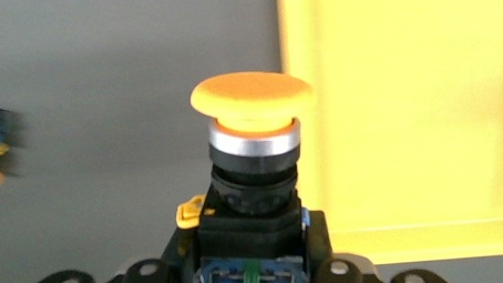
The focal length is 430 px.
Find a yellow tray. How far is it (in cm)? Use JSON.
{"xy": [439, 43], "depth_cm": 40.1}
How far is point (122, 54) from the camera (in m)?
0.41
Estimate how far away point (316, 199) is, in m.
0.45
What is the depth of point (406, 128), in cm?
43.2
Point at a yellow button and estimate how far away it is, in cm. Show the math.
Position in the image: (252, 103)
Endpoints: (191, 103), (311, 103)
Size in the image = 311 - 191 = 120 px
Physical size ~ 3.7 cm
Distance from the camera = focal length * physical size / size in the image = 430 * 3.7 / 120 = 13.3 cm
